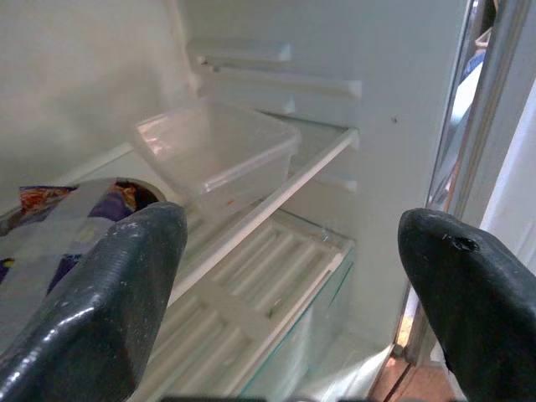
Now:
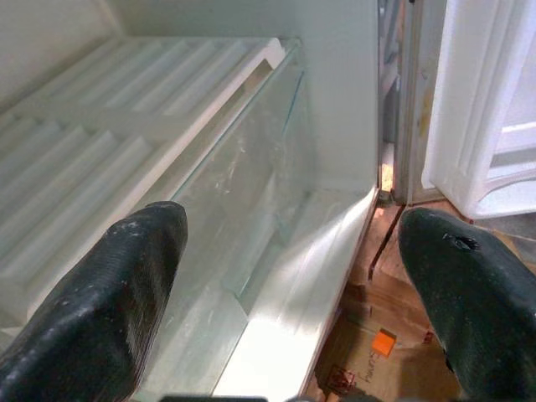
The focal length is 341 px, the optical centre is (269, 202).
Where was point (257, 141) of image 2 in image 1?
[309, 318]
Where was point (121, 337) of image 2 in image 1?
on the gripper
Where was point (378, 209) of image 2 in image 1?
[390, 359]
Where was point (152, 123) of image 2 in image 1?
[247, 315]
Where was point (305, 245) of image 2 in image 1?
[324, 384]
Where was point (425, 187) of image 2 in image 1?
[432, 359]
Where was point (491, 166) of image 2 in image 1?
hidden
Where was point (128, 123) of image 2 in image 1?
[231, 309]
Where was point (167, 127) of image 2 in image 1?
[257, 324]
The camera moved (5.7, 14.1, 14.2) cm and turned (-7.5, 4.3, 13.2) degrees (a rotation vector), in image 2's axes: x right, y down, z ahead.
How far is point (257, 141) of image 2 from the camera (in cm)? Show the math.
Same point in image 1: (309, 318)
Lens distortion: small
With the camera's turn undone = (309, 318) rotated by (7.5, -4.3, -13.2) degrees = (302, 261)
Parallax in y = 261 - 141 = 120 px
Pixels from centre = 261 - 202 = 59 px
Depth = (focal length * move down - pixels from centre * move ahead) / parallax = (341 * 14.1 - 59 * 14.2) / 120 = (4808.1 - 837.8) / 120 = 3970.3 / 120 = 33.1 cm
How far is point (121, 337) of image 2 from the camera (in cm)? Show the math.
Same point in image 1: it moves with the camera, so can't triangulate
Estimated depth ~ 6.2 cm
